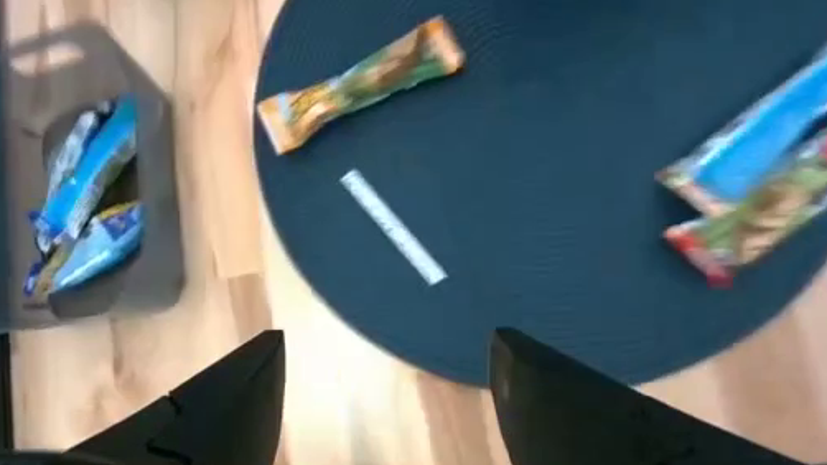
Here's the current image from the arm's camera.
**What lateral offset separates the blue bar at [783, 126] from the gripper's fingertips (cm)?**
23.6 centimeters to the right

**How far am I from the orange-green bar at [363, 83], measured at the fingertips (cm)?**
29.0 centimeters

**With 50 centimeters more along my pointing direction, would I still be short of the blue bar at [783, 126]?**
no

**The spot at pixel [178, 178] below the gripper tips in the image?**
no

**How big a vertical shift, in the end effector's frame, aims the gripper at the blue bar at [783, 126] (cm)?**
2.7 centimeters up

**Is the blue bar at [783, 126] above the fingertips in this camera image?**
yes

